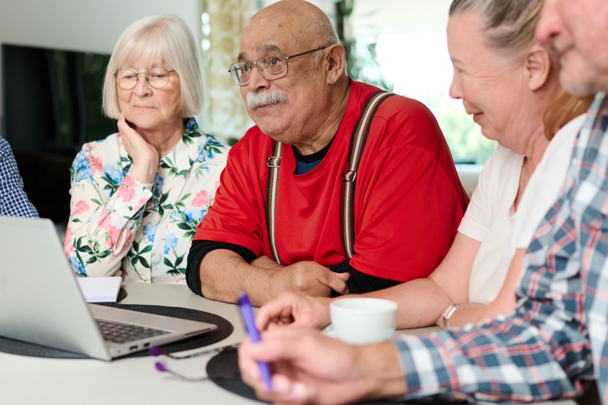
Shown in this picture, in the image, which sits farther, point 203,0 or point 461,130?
point 461,130

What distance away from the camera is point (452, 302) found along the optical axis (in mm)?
1452

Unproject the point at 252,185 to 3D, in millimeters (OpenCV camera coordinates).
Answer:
(-130, -44, 1935)

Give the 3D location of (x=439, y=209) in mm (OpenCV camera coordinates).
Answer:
(297, 15, 1701)

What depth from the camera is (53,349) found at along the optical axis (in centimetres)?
121

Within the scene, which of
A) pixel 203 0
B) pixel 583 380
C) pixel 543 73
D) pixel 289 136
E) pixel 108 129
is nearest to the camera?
pixel 583 380

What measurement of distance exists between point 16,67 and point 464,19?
3.68m

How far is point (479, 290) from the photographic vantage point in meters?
1.42

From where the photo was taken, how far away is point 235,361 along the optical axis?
1.13 m

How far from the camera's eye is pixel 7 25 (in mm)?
4562

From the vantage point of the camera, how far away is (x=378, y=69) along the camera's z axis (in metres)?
8.23

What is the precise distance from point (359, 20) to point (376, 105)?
22.5 feet

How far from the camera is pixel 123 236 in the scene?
2029 millimetres

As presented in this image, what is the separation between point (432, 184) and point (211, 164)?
770mm

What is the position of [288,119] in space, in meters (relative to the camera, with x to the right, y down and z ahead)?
(-0.04, -0.20, 1.84)

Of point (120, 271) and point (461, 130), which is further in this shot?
point (461, 130)

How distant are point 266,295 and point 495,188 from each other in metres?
0.50

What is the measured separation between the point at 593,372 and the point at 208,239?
1.00 metres

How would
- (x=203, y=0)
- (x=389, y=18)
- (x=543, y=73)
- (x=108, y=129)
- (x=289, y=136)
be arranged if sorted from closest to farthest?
1. (x=543, y=73)
2. (x=289, y=136)
3. (x=108, y=129)
4. (x=203, y=0)
5. (x=389, y=18)

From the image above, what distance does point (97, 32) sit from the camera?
5.34 metres

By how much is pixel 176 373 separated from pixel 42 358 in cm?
23

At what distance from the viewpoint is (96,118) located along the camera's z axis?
5.19 metres
